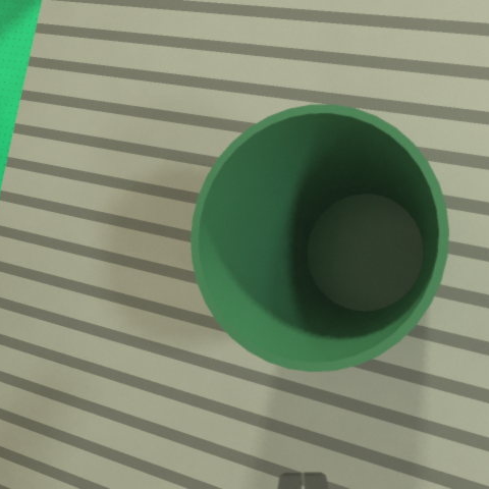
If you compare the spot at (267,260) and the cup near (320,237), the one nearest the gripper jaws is the spot at (267,260).
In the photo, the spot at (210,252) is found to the left of the gripper.
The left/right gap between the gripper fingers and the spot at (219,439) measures 41 millimetres to the left.
